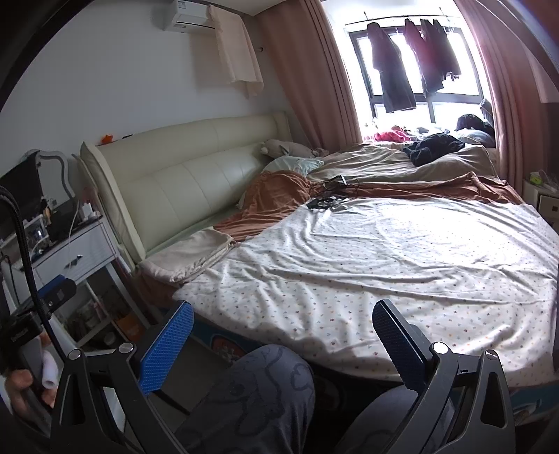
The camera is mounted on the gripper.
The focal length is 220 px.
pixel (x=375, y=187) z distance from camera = 41.3 in
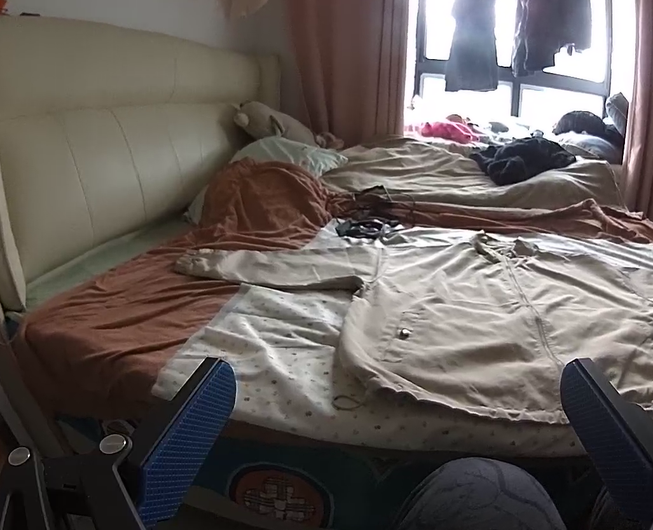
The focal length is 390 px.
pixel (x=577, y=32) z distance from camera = 66.1 in
